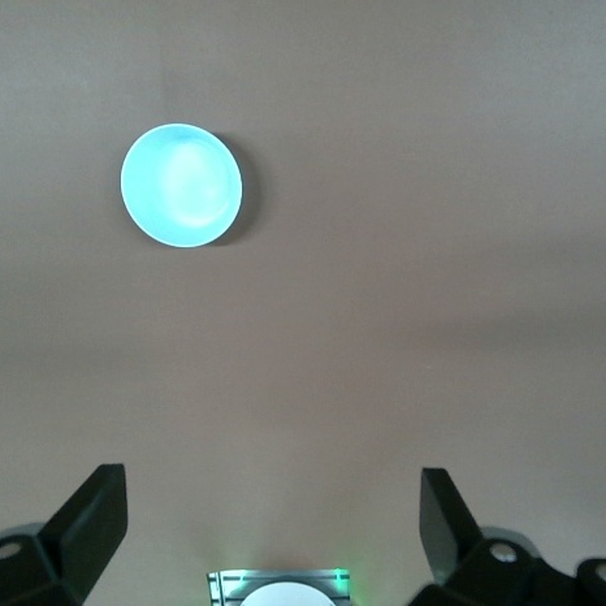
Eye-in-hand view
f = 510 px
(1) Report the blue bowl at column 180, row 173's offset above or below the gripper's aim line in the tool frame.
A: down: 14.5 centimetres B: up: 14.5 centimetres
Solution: B
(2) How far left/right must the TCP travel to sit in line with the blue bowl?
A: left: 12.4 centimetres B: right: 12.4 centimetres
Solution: A
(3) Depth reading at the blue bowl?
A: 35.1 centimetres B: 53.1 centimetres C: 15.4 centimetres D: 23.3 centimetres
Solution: B
